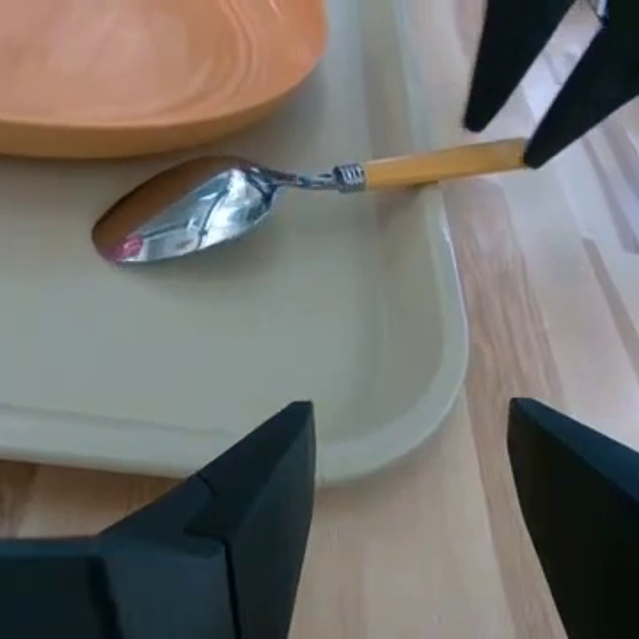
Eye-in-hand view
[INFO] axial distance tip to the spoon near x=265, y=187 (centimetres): 11.2
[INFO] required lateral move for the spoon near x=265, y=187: left
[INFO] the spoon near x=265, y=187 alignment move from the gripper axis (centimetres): left: 4.4; up: 3.2
